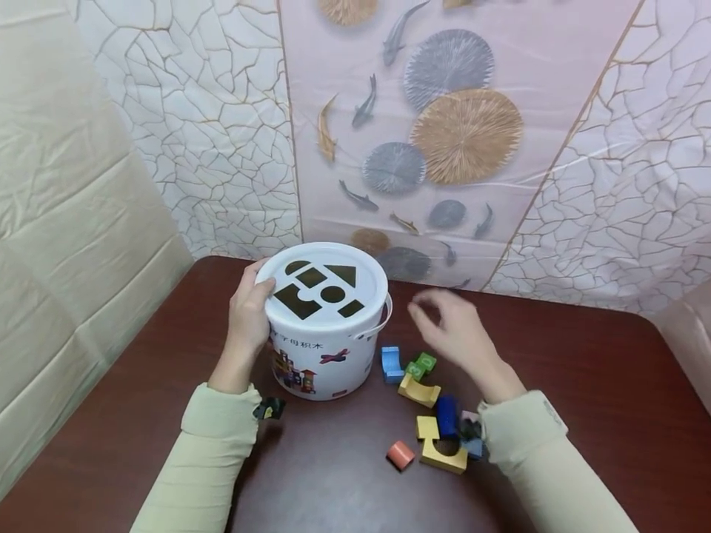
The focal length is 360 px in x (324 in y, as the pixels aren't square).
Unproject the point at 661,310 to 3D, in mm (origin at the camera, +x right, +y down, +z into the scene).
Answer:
(611, 97, 712)

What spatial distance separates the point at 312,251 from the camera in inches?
21.11

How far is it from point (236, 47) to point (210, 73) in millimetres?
61

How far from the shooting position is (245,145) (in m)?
0.585

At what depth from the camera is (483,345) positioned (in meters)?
0.441

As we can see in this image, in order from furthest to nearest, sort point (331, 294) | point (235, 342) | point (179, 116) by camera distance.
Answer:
1. point (179, 116)
2. point (331, 294)
3. point (235, 342)

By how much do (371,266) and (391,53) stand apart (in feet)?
0.984

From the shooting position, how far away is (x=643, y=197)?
0.537 m

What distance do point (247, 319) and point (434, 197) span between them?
36.6 cm

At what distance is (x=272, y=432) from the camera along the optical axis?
0.543 m

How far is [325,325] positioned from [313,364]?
0.080 metres

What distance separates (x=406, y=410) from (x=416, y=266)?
12.13 inches

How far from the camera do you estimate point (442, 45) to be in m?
0.422

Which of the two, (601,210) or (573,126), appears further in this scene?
(601,210)

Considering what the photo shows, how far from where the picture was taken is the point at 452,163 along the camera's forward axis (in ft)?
1.762

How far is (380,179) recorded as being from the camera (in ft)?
1.921

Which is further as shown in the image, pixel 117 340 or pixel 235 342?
pixel 117 340

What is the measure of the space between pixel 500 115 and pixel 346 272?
1.029ft

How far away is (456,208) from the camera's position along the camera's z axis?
0.605m

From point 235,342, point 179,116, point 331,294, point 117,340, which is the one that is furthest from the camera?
point 117,340

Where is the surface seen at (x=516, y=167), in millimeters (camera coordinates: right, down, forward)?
(240, -164, 532)

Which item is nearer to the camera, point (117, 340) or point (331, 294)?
point (331, 294)

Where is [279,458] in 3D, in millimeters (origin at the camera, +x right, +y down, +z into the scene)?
(-109, 304, 513)
